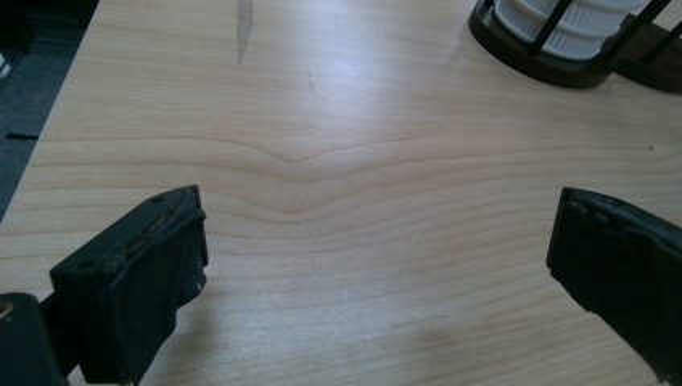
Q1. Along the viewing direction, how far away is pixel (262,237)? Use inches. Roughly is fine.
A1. ~5 in

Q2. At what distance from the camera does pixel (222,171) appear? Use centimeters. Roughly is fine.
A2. ~13 cm

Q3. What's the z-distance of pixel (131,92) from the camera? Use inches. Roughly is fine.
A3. ~6 in

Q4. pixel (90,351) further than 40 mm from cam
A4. yes

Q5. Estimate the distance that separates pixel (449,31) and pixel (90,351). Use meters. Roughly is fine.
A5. ~0.26 m

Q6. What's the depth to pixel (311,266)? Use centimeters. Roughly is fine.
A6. ~12 cm

